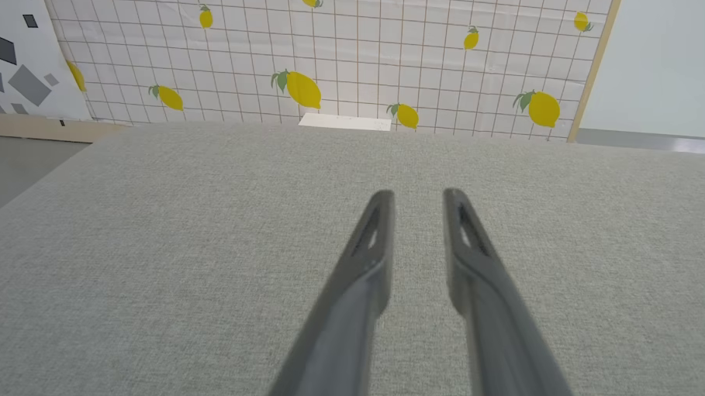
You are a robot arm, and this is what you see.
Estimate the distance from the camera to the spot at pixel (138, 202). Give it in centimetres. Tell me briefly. 33.0 cm.
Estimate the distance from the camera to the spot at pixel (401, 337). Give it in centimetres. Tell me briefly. 21.3 cm.
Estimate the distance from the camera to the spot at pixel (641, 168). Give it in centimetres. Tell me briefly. 36.0 cm.
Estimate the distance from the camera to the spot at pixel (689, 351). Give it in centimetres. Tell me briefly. 19.2 cm.
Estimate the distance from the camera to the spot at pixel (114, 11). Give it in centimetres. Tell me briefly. 90.1 cm.
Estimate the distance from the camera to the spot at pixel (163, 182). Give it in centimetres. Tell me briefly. 35.3 cm.
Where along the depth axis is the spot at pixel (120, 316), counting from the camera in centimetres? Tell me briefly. Close to 23.9 cm.
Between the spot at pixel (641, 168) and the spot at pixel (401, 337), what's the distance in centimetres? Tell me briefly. Somewhere around 33.2 cm.
